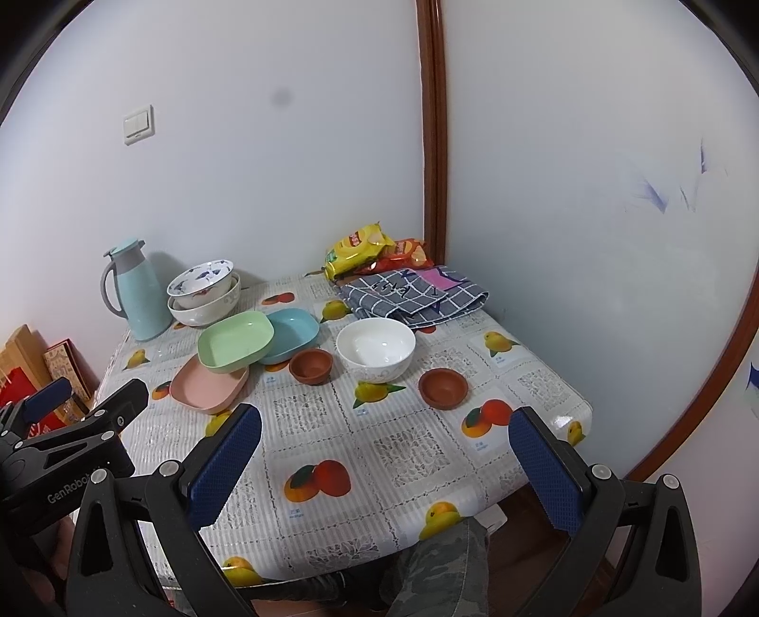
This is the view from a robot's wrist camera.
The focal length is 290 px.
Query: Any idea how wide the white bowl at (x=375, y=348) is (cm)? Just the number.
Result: 11.7
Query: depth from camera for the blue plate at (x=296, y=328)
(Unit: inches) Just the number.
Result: 22.0
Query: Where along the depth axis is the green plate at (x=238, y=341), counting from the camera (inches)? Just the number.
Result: 19.0
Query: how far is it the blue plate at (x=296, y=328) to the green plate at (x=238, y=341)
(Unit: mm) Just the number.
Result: 121
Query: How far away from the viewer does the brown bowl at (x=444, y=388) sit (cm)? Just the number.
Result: 42.2
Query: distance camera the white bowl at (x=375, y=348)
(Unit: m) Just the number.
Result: 0.482
